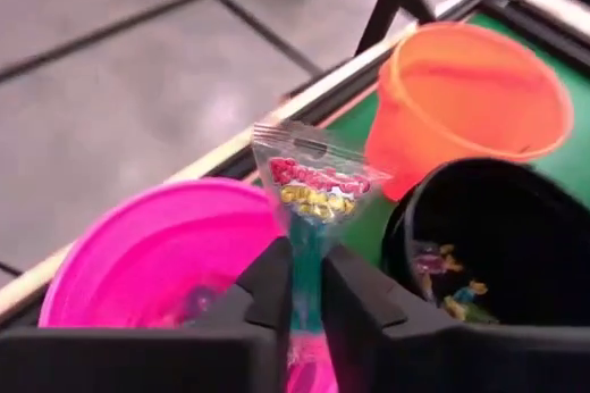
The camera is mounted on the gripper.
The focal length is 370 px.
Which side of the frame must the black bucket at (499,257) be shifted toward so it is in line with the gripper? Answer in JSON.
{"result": "left"}
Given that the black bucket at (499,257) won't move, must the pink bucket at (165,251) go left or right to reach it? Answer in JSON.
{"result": "right"}
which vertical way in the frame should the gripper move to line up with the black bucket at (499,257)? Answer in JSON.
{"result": "down"}
